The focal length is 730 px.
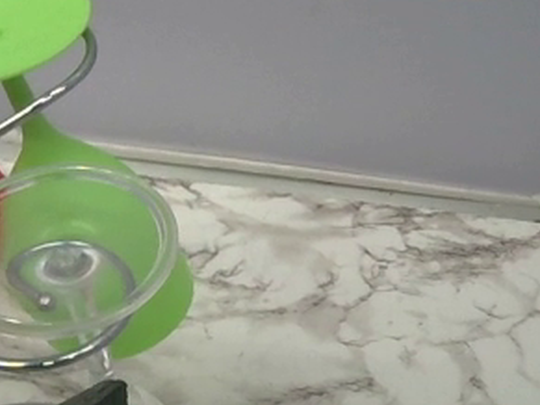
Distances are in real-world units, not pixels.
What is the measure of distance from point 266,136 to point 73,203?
0.463m

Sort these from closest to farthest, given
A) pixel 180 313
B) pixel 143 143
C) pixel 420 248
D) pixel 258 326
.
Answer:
pixel 180 313, pixel 258 326, pixel 420 248, pixel 143 143

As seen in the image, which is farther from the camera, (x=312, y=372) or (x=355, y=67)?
(x=355, y=67)

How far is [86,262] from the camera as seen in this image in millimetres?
237

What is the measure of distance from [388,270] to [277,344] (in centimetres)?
12.4

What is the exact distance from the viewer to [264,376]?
0.574 m

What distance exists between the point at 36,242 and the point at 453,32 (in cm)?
43.6

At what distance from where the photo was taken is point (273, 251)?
651mm

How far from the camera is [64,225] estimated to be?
24.4 cm

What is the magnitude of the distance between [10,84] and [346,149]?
0.431 meters

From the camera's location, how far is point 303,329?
0.602 m

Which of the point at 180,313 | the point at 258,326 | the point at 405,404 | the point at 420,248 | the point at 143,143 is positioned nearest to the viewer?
the point at 180,313

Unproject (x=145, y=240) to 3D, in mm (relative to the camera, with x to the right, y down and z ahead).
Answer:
(-38, 12, 238)

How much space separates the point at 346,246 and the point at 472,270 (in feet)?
0.383

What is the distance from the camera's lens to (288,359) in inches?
22.97

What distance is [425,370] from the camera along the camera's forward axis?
1.900 ft

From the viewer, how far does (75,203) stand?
24.8 centimetres

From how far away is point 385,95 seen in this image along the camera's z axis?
64.6 cm

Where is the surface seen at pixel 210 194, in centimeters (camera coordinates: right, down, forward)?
(-5.2, -0.6, 69.1)

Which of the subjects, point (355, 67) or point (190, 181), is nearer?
point (355, 67)

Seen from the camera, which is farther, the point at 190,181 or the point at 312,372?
the point at 190,181

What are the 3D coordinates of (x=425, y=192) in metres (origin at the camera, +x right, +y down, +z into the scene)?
(0.151, -0.010, 0.705)

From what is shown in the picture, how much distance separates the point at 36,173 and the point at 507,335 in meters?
0.465
